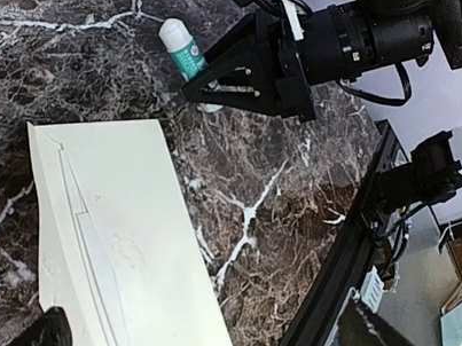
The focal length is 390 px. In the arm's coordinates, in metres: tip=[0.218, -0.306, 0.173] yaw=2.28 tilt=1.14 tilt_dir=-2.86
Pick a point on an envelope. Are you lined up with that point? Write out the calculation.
Envelope: at (122, 265)
Spot straight below the gripper: (26, 321)
Error right in the picture ≈ 0.061 m
Error up in the picture ≈ 0.045 m
Picture right, in the arm's axes = (cos(yaw), sin(yaw)) = (cos(2.28), sin(2.28)) = (-0.651, 0.759)
Picture up, in the arm's axes = (-sin(yaw), cos(yaw)) = (-0.759, -0.651)
Move = error right × picture right + error up × picture up = 0.061 × (-0.651, 0.759) + 0.045 × (-0.759, -0.651) = (-0.074, 0.017) m
Target = tip + move = (0.218, -0.306) + (-0.074, 0.017) = (0.144, -0.289) m
Distance to move = √((-0.074)² + 0.017²) = 0.076 m
Lined up (within 0.02 m)? 0.076 ≥ 0.02, so no
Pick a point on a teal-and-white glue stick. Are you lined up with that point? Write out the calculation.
Teal-and-white glue stick: at (182, 48)
Spot straight below the gripper: (26, 321)
Error right in the picture ≈ 0.073 m
Error up in the picture ≈ 0.208 m
Picture right, in the arm's axes = (cos(yaw), sin(yaw)) = (cos(2.28), sin(2.28)) = (-0.651, 0.759)
Picture up, in the arm's axes = (-sin(yaw), cos(yaw)) = (-0.759, -0.651)
Move = error right × picture right + error up × picture up = 0.073 × (-0.651, 0.759) + 0.208 × (-0.759, -0.651) = (-0.205, -0.080) m
Target = tip + move = (0.218, -0.306) + (-0.205, -0.080) = (0.013, -0.386) m
Distance to move = √((-0.205)² + (-0.080)²) = 0.220 m
Lined up (within 0.02 m)? 0.220 ≥ 0.02, so no
